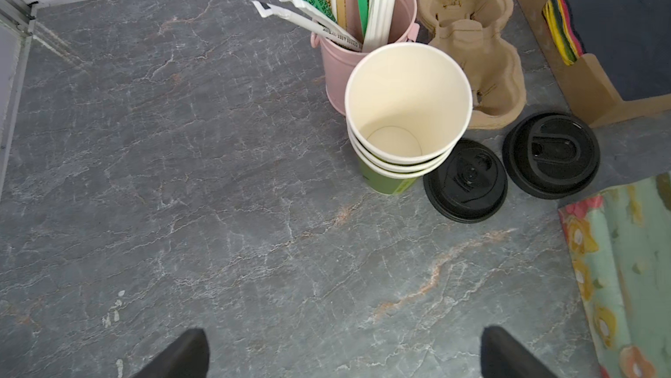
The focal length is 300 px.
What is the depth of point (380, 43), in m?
0.305
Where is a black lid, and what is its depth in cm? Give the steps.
Location: (468, 183)
Edge pixels: (441, 213), (496, 156)
Apparent size = √((496 - 441)² + (213 - 156)²) = 79 px
Actual size ≈ 8.3 cm
Depth = focal length · actual size / apparent size = 300 · 8.3 / 79 = 31.5 cm
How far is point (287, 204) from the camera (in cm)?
34.2
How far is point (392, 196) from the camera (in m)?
0.337
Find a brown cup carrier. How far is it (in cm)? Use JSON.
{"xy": [465, 3], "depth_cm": 38.7}
